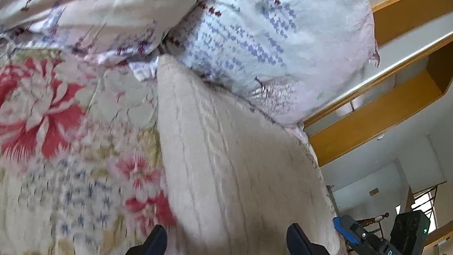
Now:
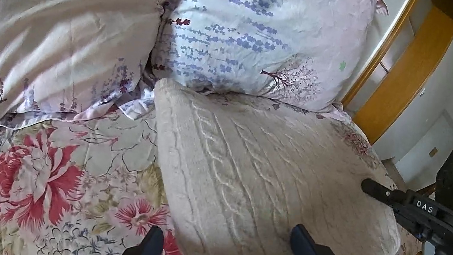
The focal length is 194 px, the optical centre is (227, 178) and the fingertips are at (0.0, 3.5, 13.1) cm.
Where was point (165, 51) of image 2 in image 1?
[187, 30]
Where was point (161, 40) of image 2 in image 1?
[187, 19]
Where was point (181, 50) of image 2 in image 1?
[202, 36]
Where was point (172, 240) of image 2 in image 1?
[164, 199]
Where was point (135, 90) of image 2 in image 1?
[148, 54]
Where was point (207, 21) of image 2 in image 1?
[234, 20]
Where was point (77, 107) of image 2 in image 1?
[91, 48]
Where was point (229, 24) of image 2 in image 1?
[250, 31]
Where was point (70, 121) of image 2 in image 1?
[80, 59]
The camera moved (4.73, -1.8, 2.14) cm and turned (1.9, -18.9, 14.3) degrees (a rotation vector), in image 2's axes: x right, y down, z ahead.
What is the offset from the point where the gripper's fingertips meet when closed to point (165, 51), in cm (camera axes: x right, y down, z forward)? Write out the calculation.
Same point in image 1: (187, 30)
Lens distortion: too large to triangulate
Depth ~ 19.9 cm
Right of the camera ~ -7.9 cm
Down from the camera ~ -16.2 cm
From the fingertips = (right, down, depth) - fingertips = (-7.9, -16.2, 19.9) - (0.0, 3.5, 13.1) = (-7.9, -19.7, 6.8) cm
If I closed now, would that point be between the fingertips? no
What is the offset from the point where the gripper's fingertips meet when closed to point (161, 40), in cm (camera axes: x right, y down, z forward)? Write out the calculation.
Same point in image 1: (187, 19)
Lens distortion: too large to triangulate
Depth ~ 19.0 cm
Right of the camera ~ -8.4 cm
Down from the camera ~ -17.5 cm
From the fingertips = (right, down, depth) - fingertips = (-8.4, -17.5, 19.0) - (0.0, 3.5, 13.1) = (-8.4, -21.0, 5.9) cm
If I closed now, would that point be between the fingertips? no
